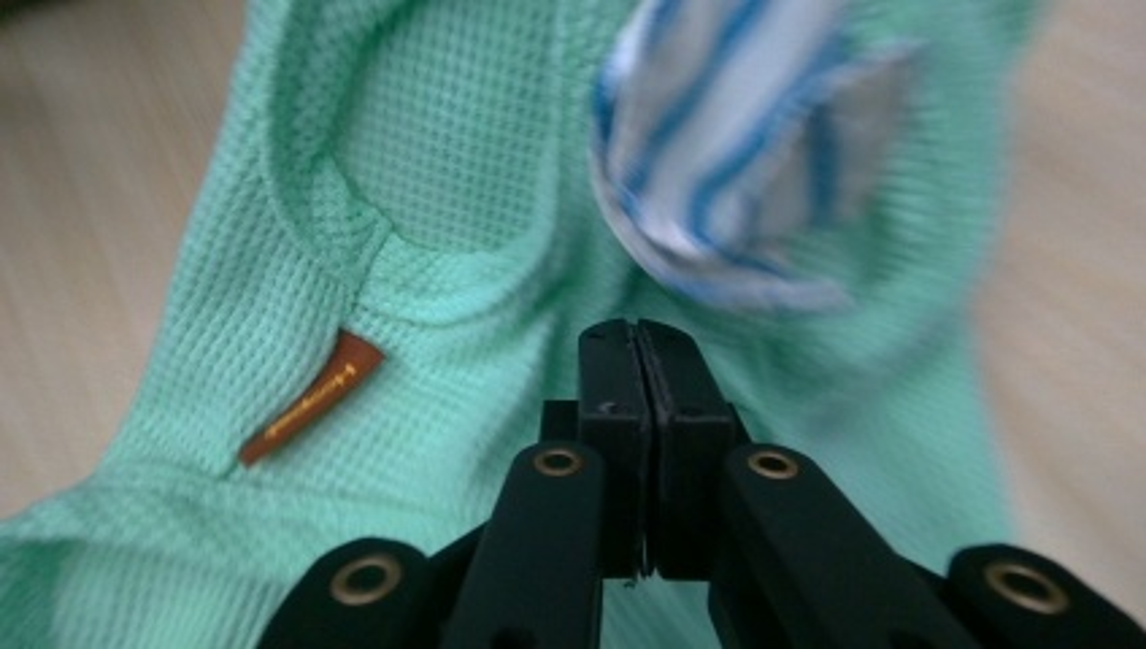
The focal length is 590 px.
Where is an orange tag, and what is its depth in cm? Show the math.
Location: (309, 398)
Opposite edges: (244, 463), (366, 341)
Size in pixels = √((366 − 244)² + (463 − 341)²) = 173 px
Actual size ≈ 2.8 cm
Depth = focal length × actual size ÷ size in pixels = 590 × 2.8 ÷ 173 = 9.5 cm
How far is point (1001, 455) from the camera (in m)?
0.116
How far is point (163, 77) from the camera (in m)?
0.186
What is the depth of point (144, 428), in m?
0.128
